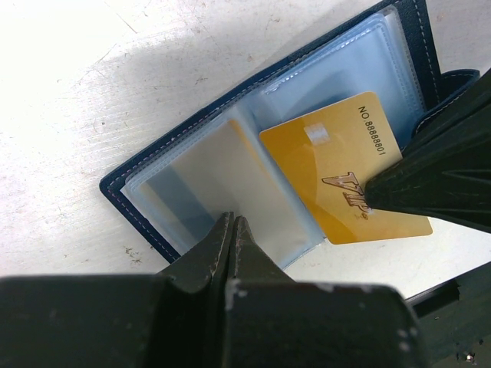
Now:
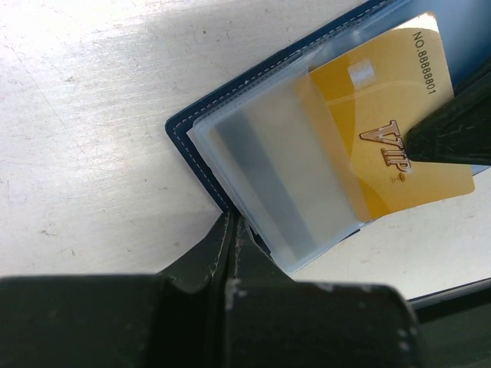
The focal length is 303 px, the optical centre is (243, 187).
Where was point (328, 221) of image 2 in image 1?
hidden
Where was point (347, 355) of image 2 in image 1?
on the gripper
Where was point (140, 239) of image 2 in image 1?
hidden
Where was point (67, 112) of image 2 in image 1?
out of view
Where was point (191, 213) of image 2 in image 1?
hidden
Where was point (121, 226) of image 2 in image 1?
hidden
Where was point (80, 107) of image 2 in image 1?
out of view
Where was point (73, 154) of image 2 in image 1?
out of view
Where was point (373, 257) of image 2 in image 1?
hidden
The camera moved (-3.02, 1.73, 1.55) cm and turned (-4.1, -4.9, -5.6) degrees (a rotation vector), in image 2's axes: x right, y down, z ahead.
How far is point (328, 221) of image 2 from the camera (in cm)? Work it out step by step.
Same point in image 1: hidden, so can't triangulate
Depth by eye ≈ 15.2 cm
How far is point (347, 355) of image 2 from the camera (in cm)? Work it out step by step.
Same point in image 1: it moves with the camera, so can't triangulate
Depth by eye ≈ 2.9 cm
